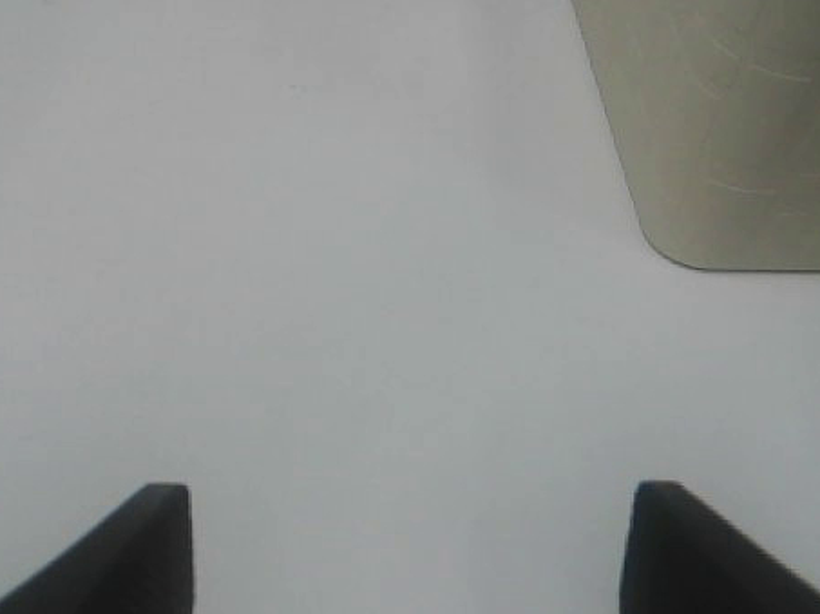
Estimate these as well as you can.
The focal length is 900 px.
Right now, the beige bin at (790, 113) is 0.33 m from the gripper tips.
